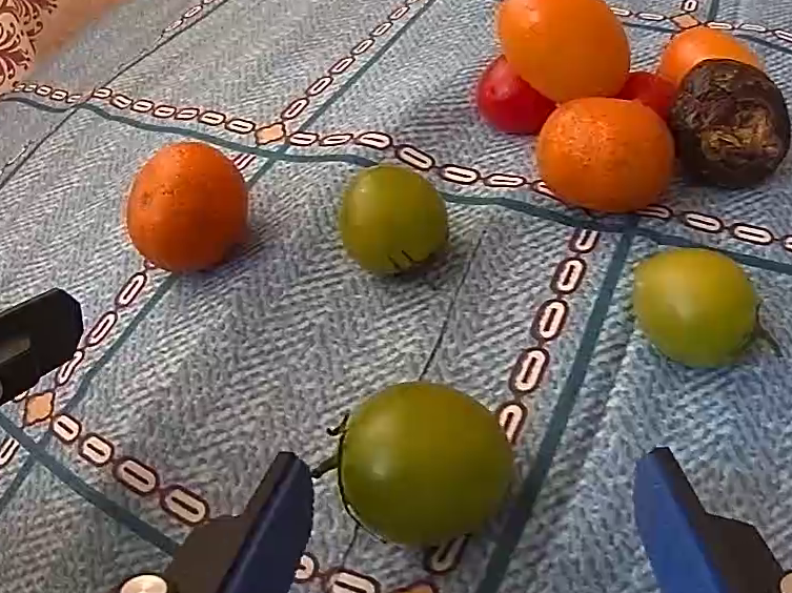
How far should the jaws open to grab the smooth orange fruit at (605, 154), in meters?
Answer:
Looks like 0.038 m.
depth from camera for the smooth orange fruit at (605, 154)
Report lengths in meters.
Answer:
The smooth orange fruit at (605, 154) sits about 0.168 m away.
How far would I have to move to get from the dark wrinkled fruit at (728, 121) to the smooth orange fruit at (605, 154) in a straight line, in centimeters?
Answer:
Approximately 4.3 cm.
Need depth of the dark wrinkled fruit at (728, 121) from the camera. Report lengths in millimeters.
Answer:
176 mm from the camera.
